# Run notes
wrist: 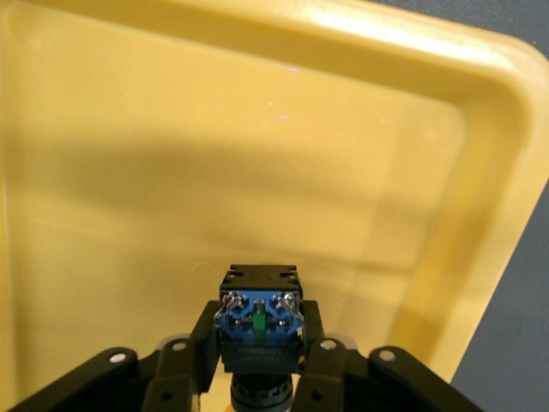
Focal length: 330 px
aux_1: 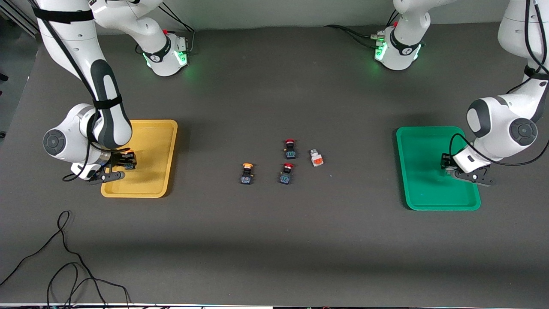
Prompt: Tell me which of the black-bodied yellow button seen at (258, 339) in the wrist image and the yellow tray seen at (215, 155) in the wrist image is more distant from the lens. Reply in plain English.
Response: Of the pair the black-bodied yellow button seen at (258, 339) in the wrist image and the yellow tray seen at (215, 155) in the wrist image, the one farther out is the yellow tray.

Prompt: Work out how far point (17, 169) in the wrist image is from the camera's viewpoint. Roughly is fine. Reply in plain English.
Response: Measured from the camera, point (17, 169) in the wrist image is 16 cm away.

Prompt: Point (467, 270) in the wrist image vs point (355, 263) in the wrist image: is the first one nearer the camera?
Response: Yes.

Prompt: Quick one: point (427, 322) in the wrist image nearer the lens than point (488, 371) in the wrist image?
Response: Yes.

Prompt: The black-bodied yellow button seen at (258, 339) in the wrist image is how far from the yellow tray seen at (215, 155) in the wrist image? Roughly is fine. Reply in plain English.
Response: The distance separating the yellow tray seen at (215, 155) in the wrist image and the black-bodied yellow button seen at (258, 339) in the wrist image is roughly 9 cm.

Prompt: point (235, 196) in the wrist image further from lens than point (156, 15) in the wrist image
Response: Yes.

